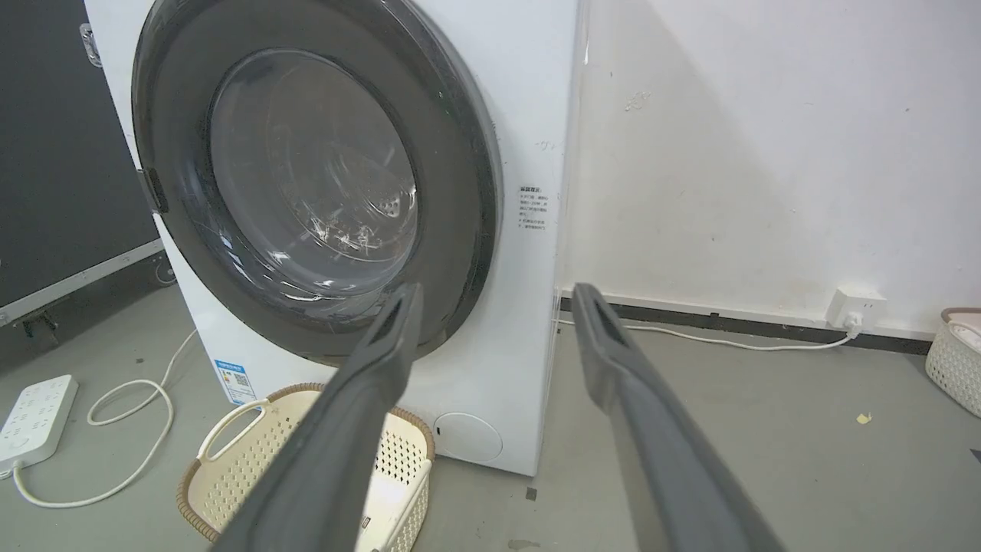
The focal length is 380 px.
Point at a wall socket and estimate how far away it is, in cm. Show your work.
Position in the image: (856, 300)
Endpoints: (831, 303), (881, 315)
Span in the image = √((881 − 831)² + (315 − 303)²) = 51 px
Actual span ≈ 11.0 cm
Distance from the camera = focal length × actual span ÷ span in the image = 380 × 11.0 ÷ 51 = 82.0 cm
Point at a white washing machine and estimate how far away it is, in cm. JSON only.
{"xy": [346, 125], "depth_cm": 44.0}
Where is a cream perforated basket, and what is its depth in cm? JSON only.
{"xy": [223, 474], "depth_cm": 51.4}
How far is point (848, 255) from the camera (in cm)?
81.7
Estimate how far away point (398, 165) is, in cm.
44.4
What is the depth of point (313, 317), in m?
0.507
